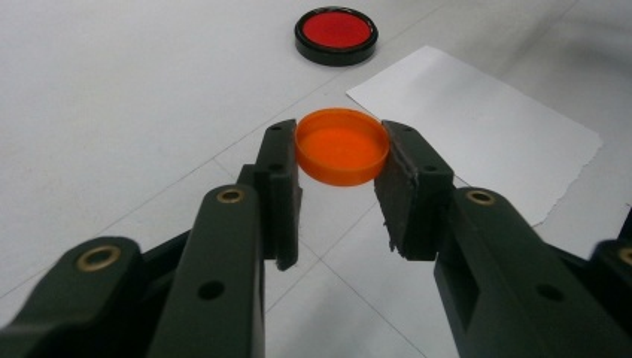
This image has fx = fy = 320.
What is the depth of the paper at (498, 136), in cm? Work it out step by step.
Physical span ≈ 14.7 cm
Endpoints: (390, 67), (570, 183)
Apparent span = √((570 − 390)² + (183 − 67)²) = 214 px
Distance from the camera = focal length × physical span ÷ apparent span = 320 × 14.7 ÷ 214 = 22.0 cm
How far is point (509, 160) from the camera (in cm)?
20.6
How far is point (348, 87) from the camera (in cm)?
24.4
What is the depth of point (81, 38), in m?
0.269
